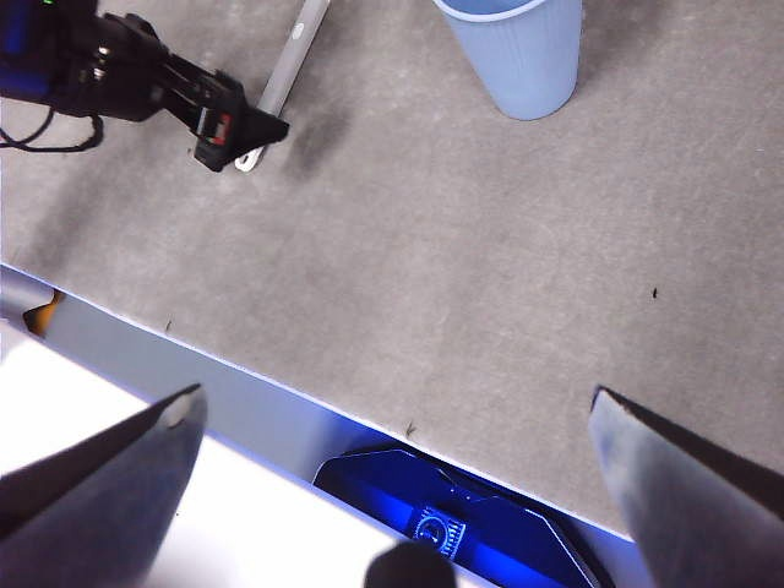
lateral move to align with the blue cup at 521,43 (centimetres) = right: 6.2
remaining gripper advance to the blue cup at 521,43 (centimetres) = 19.6
